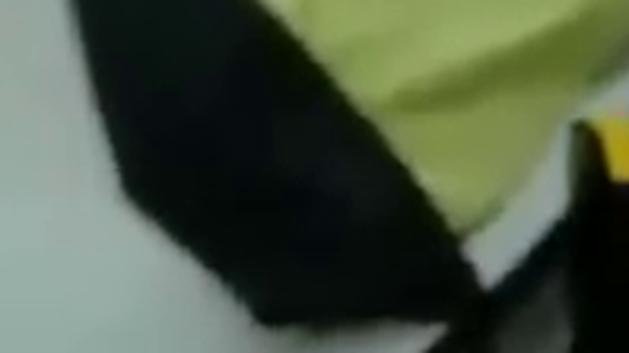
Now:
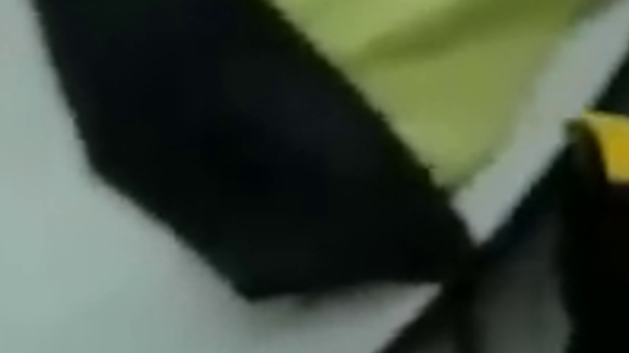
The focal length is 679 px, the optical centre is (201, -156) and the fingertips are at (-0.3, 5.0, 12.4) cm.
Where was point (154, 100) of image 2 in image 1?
[188, 135]
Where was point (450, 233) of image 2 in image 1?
[460, 277]
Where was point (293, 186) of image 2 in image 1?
[315, 223]
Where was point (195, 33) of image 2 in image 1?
[232, 75]
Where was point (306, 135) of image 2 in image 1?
[332, 178]
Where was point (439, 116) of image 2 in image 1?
[457, 167]
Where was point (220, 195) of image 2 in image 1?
[245, 228]
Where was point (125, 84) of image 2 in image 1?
[159, 117]
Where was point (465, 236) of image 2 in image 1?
[474, 281]
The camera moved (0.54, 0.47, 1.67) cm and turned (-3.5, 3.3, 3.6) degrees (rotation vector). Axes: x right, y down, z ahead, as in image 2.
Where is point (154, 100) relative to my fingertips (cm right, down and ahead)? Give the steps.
Match in image 1: (188, 135)
Lens distortion: too large to triangulate
Depth: about 26.7 cm
Right of the camera: about -2.0 cm
Down from the camera: about 10.6 cm
Offset = (right, down, depth) - fingertips = (-2.0, 10.6, 26.7) - (-0.3, 5.0, 12.4) = (-1.7, 5.6, 14.3) cm
Between the fingers? no
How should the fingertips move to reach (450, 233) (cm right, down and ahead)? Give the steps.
Match in image 1: (460, 277)
Lens distortion: too large to triangulate
Depth: about 21.7 cm
Right of the camera: about 9.6 cm
Down from the camera: about 15.0 cm
Offset = (right, down, depth) - fingertips = (9.6, 15.0, 21.7) - (-0.3, 5.0, 12.4) = (9.9, 10.0, 9.3) cm
Between the fingers? no
